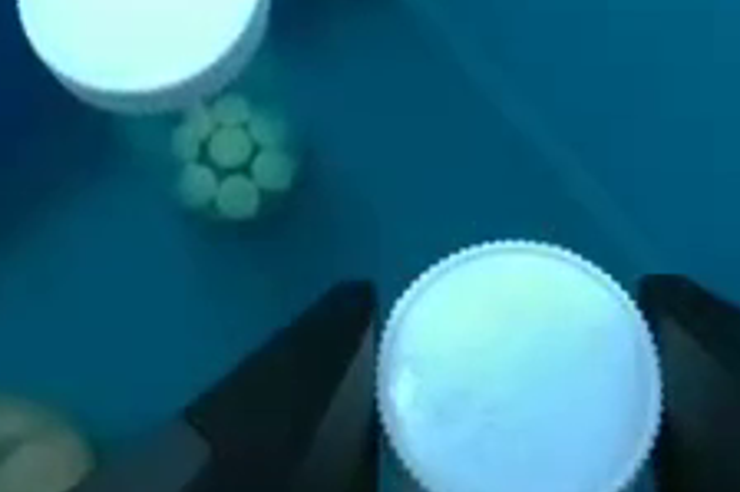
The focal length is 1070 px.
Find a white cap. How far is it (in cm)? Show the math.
Pixel: (431, 444)
Edges: (381, 394), (659, 394)
Size in the image = 659 − 381 = 278 px
True size ≈ 2.3 cm
Depth = focal length × true size ÷ size in the image = 1070 × 2.3 ÷ 278 = 8.9 cm
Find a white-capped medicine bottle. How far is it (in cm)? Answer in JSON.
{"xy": [520, 384], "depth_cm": 8.9}
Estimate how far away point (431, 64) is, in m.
0.18
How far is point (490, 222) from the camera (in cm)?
17.1
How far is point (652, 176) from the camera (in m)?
0.15
